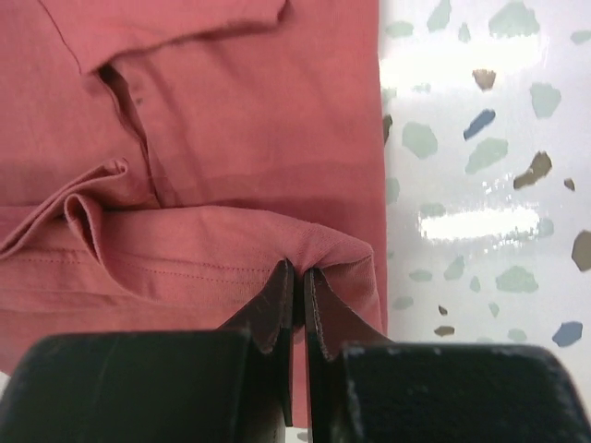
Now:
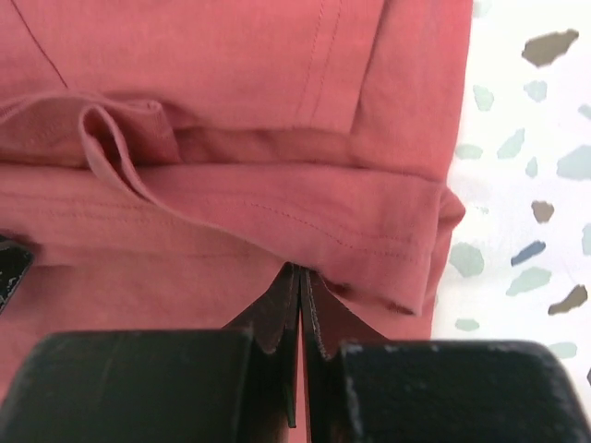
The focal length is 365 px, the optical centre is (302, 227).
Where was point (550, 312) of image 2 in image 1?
[516, 186]
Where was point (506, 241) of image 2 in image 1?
[454, 114]
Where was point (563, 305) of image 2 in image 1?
[528, 176]
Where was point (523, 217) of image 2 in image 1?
[466, 87]
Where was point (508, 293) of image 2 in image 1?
[467, 170]
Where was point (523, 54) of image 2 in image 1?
out of view
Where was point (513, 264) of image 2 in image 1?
[467, 138]
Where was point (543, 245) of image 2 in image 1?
[493, 113]
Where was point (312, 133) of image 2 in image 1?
[251, 30]
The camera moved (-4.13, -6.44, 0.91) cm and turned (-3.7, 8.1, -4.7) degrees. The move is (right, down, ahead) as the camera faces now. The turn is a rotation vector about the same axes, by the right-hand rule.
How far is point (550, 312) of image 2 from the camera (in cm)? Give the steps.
Same point in image 1: (516, 186)
Lens distortion: small
With the camera's turn undone = (516, 186) rotated by (3.7, -8.1, 4.7) degrees = (456, 180)
Shift in y = 180 − 312 = -132 px
Pixels from centre = 180 − 227 = -47 px
Depth = (focal length × move down − pixels from centre × move ahead) ÷ shift = (365 × (-6.44) − (-47) × 0.91) ÷ (-132) = (-2350.6 − (-42.77)) ÷ (-132) = -2307.83 ÷ (-132) = 17.5 cm
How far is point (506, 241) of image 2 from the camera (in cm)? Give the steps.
Same point in image 1: (454, 114)
Lens distortion: small
With the camera's turn undone = (454, 114) rotated by (3.7, -8.1, 4.7) degrees = (408, 104)
Shift in y = 104 − 241 = -137 px
Pixels from centre = 104 − 227 = -123 px
Depth = (focal length × move down − pixels from centre × move ahead) ÷ shift = (365 × (-6.44) − (-123) × 0.91) ÷ (-137) = (-2350.6 − (-111.93)) ÷ (-137) = -2238.67 ÷ (-137) = 16.3 cm
